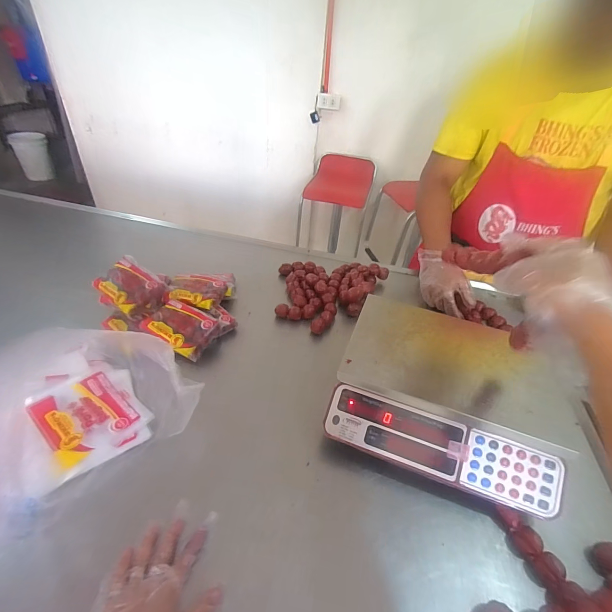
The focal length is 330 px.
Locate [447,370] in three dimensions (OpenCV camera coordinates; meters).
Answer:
(0.246, 0.112, 0.580)

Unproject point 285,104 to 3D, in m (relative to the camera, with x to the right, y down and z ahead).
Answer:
(-0.126, -1.210, 2.006)

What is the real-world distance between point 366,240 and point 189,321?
5.331 ft

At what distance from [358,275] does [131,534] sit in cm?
71.8

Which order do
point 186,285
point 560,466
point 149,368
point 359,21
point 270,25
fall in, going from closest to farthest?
point 560,466, point 149,368, point 186,285, point 359,21, point 270,25

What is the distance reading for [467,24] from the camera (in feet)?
4.677

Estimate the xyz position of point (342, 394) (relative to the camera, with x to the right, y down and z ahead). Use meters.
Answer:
(0.061, 0.148, 0.559)

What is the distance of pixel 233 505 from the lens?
1.608ft

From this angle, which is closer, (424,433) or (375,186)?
(424,433)

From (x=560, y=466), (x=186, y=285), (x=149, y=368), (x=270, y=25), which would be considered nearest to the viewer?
(x=560, y=466)

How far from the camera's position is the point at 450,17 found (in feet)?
4.702

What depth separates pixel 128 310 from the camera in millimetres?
708

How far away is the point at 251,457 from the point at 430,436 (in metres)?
0.289

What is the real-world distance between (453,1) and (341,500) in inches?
74.29

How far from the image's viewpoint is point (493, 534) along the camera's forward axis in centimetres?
48.1

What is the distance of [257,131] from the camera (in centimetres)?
217.8

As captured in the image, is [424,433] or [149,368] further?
[149,368]

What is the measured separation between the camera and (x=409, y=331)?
65.3 cm

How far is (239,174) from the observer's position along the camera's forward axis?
2.429 m

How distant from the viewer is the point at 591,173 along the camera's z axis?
771 millimetres

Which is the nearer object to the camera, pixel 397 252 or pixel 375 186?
pixel 397 252

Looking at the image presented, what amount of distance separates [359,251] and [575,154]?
53.90 inches

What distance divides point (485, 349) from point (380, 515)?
34.5cm
